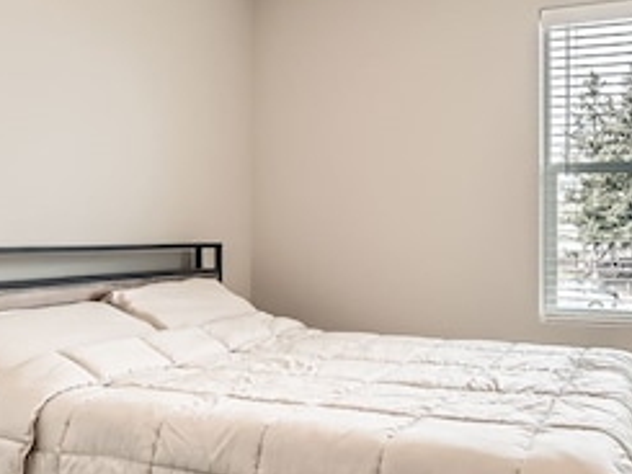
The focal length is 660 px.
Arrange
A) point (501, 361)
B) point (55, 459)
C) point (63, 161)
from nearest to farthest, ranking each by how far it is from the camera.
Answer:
1. point (55, 459)
2. point (501, 361)
3. point (63, 161)

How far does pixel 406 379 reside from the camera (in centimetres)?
209

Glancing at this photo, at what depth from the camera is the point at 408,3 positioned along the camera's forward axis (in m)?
3.58

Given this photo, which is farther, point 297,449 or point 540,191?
point 540,191

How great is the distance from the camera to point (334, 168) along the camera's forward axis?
383cm

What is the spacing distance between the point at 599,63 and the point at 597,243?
91 cm

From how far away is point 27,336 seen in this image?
2.30 metres

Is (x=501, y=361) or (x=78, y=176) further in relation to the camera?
(x=78, y=176)

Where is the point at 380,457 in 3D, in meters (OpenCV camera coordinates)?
(0.15, 0.49, 1.46)

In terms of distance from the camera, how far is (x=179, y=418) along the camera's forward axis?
1.75 metres

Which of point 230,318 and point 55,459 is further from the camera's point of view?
point 230,318

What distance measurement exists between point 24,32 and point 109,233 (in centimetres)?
87

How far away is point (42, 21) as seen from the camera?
2.88 meters

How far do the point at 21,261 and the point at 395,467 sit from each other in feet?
6.26

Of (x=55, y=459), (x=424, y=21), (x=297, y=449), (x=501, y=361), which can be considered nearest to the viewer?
(x=297, y=449)

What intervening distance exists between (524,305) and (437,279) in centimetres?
50

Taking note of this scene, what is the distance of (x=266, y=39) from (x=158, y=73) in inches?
34.2

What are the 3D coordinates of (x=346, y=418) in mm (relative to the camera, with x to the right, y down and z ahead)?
(90, 452, 1651)

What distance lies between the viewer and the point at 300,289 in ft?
12.9

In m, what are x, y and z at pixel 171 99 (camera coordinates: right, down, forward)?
(-0.67, -0.68, 3.50)

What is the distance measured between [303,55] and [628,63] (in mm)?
1815

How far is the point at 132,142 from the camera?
3290 mm

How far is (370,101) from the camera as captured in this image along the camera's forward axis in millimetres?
3704
